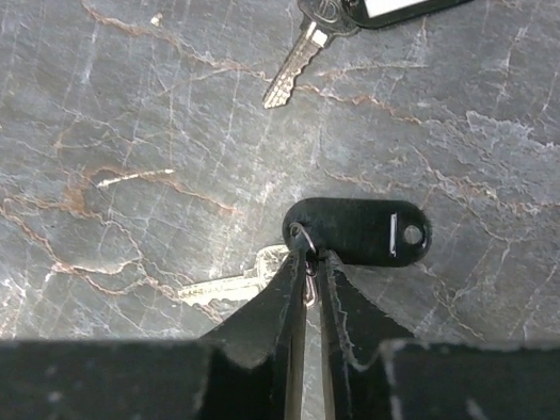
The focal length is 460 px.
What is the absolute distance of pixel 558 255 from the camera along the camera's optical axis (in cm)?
13.6

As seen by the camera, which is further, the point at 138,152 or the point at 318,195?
the point at 138,152

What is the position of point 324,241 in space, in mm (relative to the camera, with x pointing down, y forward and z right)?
(11, 155, 15)

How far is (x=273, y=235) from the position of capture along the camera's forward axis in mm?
164

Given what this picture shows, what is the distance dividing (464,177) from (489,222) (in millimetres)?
16

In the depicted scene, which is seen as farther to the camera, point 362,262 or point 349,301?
point 362,262

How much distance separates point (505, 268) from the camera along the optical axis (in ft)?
0.46

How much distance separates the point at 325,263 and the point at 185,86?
3.42 inches

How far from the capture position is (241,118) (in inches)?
6.51

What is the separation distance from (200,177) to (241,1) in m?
0.06

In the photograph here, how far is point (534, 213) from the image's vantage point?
0.450 feet

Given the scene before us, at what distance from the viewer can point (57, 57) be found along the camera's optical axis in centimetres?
18.8

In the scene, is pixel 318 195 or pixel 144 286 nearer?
pixel 318 195

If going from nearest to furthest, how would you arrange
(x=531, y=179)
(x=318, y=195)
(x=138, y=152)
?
(x=531, y=179), (x=318, y=195), (x=138, y=152)

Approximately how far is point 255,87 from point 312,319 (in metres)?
0.08

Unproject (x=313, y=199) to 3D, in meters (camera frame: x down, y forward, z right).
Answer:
(-0.003, 0.157, 0.012)

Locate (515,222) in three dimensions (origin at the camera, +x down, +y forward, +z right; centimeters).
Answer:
(0.4, 13.9, 7.4)

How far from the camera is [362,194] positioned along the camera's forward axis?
0.15 m

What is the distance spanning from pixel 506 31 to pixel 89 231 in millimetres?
166

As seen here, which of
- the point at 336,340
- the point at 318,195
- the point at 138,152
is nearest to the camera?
the point at 336,340

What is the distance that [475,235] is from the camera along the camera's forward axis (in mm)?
143

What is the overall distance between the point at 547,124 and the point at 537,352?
0.13 m

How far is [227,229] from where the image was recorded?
16.9 centimetres
